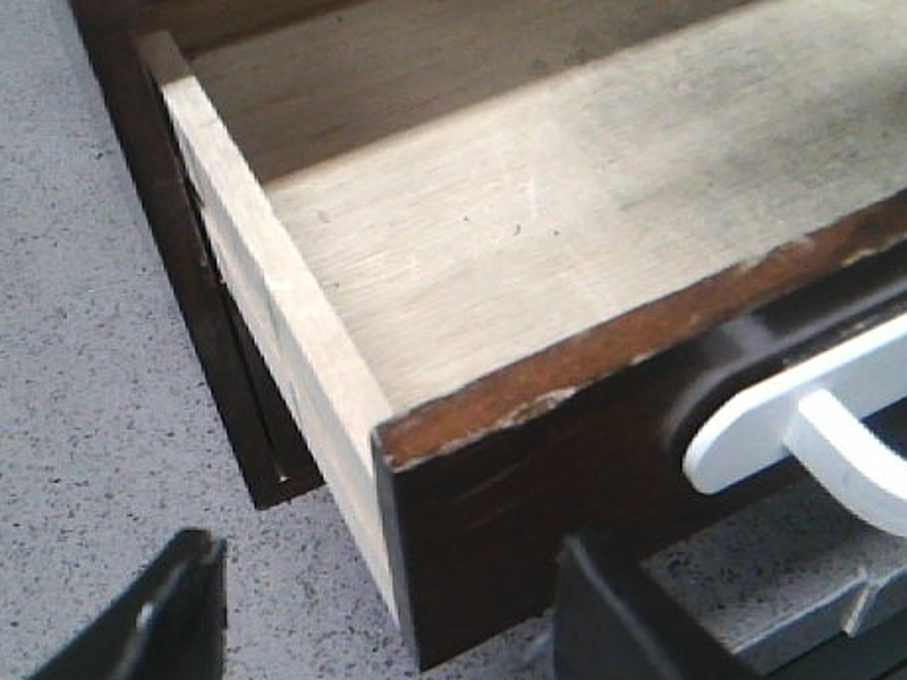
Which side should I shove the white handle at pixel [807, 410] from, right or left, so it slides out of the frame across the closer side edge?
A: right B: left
B
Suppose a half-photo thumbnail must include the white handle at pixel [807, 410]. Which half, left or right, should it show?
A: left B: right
B
